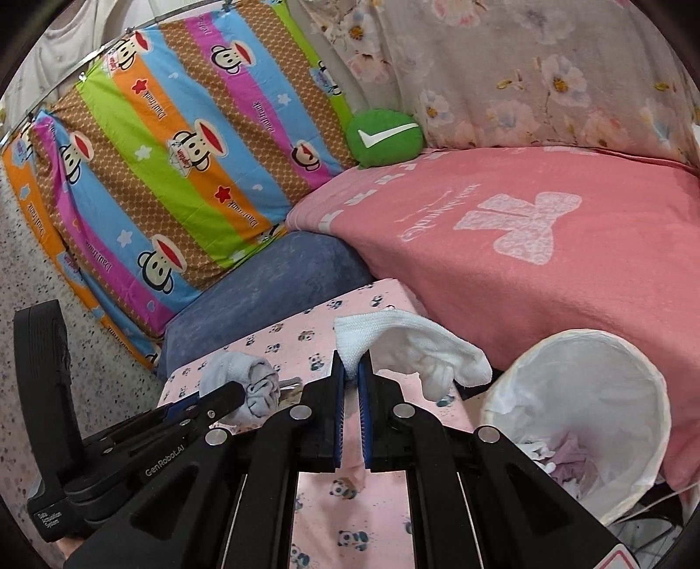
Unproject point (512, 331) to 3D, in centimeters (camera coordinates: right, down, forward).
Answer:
(26.7, 6.1, 39.3)

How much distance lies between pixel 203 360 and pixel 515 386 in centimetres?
66.0

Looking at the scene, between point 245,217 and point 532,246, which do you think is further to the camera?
point 245,217

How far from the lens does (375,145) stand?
107.8 cm

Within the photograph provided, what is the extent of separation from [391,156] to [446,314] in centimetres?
84.3

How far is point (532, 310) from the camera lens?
1.104 feet

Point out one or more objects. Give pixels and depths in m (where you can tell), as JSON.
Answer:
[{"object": "white round basket", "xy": [582, 363]}, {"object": "white sock", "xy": [407, 345], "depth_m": 0.144}, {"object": "blue cushion", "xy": [271, 279], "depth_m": 0.816}, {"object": "blue sock", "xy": [249, 385], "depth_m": 0.182}, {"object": "striped monkey-print pillow", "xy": [174, 153], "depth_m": 0.714}, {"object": "pink blanket", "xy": [547, 245], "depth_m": 0.347}]

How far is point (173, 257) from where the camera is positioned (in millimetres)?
849

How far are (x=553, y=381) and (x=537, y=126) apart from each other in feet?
2.71

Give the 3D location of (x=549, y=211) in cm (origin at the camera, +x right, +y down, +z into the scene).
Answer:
(38.5, -16.3, 40.7)

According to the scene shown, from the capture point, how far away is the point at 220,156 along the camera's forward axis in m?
0.82

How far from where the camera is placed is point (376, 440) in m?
0.07

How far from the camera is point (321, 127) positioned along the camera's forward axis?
103.2 centimetres

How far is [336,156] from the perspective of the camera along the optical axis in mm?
1128

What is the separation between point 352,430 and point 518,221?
45.2cm

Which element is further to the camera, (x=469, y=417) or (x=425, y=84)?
(x=425, y=84)

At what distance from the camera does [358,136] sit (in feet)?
3.56

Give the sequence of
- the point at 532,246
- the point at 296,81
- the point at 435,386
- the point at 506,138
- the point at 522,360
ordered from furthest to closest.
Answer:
the point at 296,81 > the point at 506,138 > the point at 532,246 > the point at 522,360 > the point at 435,386
